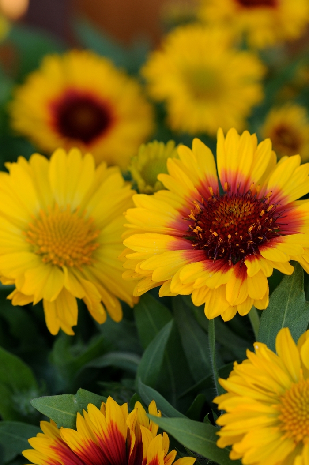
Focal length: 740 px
- Give me the depth of the green leaf @ (x=192, y=340).
- 0.286 m
- I'm checking: the spot at (x=79, y=237) further than 0.71 m from the camera? Reply YES or NO.
- NO
- Would you say the spot at (x=280, y=255) sits under 0.5 m away from the camera? Reply YES or NO.
- YES
- What's the depth to the spot at (x=294, y=218)?
- 0.264 m
- How far are the spot at (x=293, y=379) and the green leaf @ (x=192, y=340) from each other?
- 0.062 m
